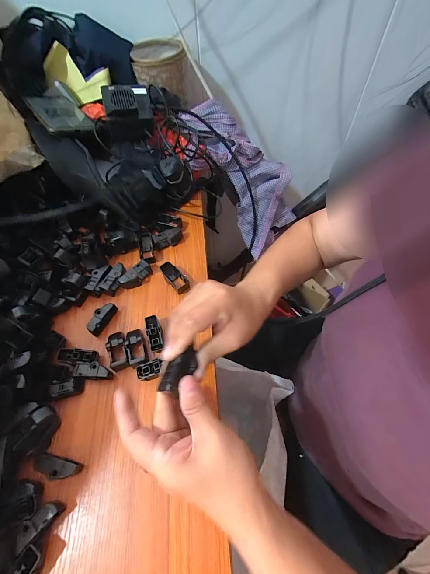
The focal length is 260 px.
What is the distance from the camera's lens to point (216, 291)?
0.771 feet

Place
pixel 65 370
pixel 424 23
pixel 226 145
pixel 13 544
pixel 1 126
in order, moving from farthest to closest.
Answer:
pixel 424 23, pixel 226 145, pixel 1 126, pixel 65 370, pixel 13 544

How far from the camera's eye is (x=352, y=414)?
23.1 cm

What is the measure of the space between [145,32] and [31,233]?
1.470 feet

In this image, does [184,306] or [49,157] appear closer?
[184,306]

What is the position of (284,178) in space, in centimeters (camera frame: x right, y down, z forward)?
(15.9, -24.7, 58.9)

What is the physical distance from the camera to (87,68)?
484 millimetres

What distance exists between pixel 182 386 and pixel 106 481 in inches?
6.23

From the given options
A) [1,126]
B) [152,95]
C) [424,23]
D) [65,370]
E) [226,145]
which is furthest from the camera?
[424,23]

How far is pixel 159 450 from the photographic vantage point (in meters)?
0.184

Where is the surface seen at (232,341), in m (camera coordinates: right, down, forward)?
(0.016, 0.051, 0.243)

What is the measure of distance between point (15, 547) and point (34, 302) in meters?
0.243

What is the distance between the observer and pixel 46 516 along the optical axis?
0.776 feet

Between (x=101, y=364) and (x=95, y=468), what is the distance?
0.110 meters

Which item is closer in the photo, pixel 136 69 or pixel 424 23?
pixel 136 69

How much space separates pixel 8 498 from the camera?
24.1 cm

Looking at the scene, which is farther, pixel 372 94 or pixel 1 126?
pixel 372 94

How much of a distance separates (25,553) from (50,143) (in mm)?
507

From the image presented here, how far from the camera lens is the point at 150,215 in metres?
0.436

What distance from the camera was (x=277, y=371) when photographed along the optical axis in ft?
1.476

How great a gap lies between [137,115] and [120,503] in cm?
52.7

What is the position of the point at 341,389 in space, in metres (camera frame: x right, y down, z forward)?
(0.121, 0.098, 0.249)

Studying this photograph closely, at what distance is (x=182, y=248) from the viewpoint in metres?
0.427
